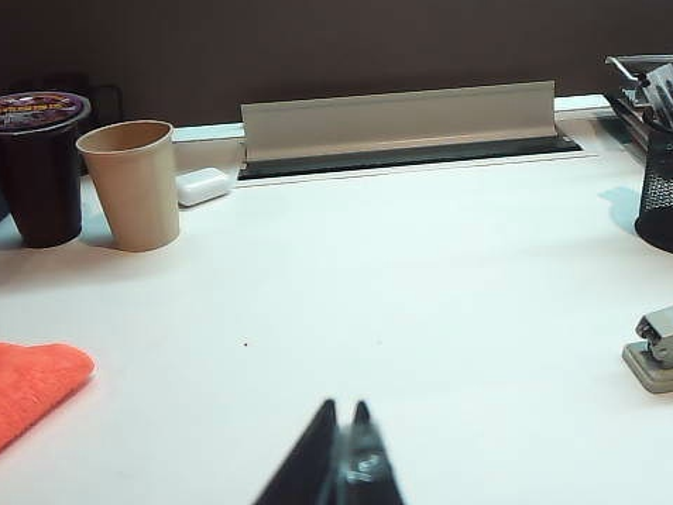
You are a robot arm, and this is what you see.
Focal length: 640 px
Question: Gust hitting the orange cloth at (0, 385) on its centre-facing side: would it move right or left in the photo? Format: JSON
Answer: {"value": "left"}

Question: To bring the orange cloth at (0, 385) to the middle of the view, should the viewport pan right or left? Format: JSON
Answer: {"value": "left"}

